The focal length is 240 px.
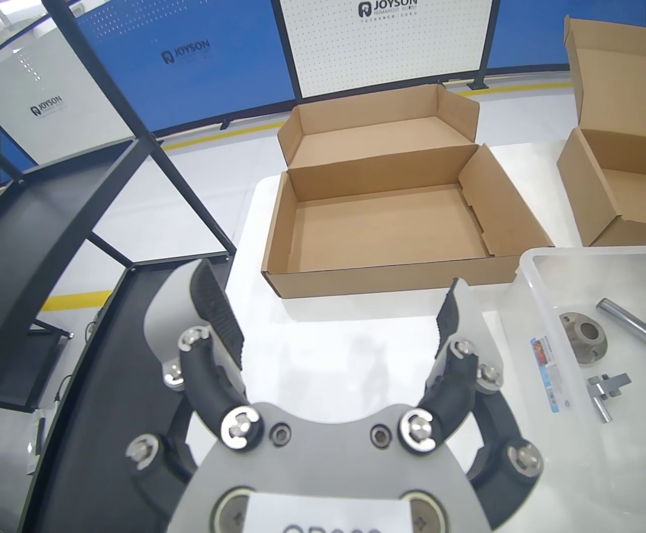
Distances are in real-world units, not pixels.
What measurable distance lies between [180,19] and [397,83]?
1.519m

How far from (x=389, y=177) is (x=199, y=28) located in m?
1.930

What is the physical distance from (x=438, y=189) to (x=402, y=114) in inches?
8.93

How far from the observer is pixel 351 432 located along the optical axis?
0.199ft

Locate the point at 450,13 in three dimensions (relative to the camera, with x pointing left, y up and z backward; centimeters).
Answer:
(-85.5, 167.3, -142.6)

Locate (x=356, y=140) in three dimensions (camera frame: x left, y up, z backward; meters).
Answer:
(-0.073, 0.257, -0.479)

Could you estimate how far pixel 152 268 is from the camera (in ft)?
2.240

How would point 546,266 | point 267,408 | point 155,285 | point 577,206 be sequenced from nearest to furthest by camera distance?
point 267,408
point 546,266
point 577,206
point 155,285

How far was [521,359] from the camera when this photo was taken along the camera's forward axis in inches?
9.22

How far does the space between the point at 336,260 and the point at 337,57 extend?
193.5cm

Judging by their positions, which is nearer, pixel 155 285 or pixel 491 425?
pixel 491 425

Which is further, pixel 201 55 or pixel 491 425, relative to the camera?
pixel 201 55

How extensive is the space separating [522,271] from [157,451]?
0.282 metres

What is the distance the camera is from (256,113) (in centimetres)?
188.0

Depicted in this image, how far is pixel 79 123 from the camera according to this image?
1.783 meters

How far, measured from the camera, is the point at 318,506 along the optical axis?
49mm

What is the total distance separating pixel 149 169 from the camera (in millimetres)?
1805

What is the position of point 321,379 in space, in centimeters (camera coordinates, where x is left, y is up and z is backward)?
(-0.2, -12.6, -27.4)

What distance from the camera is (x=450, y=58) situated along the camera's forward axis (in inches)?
64.56

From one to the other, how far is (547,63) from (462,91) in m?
0.700

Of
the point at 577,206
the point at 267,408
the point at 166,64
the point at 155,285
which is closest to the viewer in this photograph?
the point at 267,408

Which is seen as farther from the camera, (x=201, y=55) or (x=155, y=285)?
(x=201, y=55)

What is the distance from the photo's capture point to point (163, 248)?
1255 millimetres
